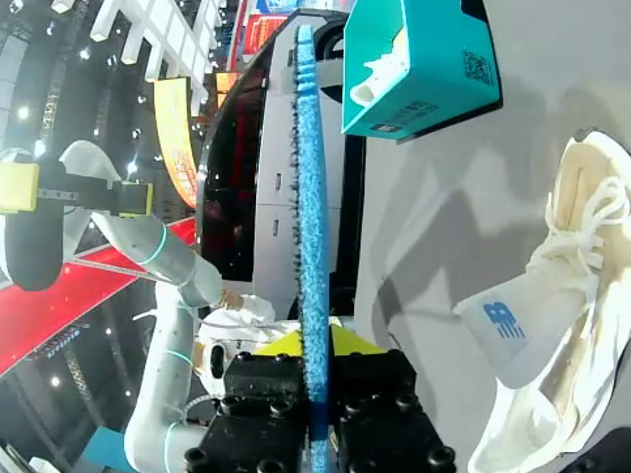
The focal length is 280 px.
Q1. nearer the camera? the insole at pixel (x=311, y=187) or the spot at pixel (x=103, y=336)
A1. Going with the insole at pixel (x=311, y=187).

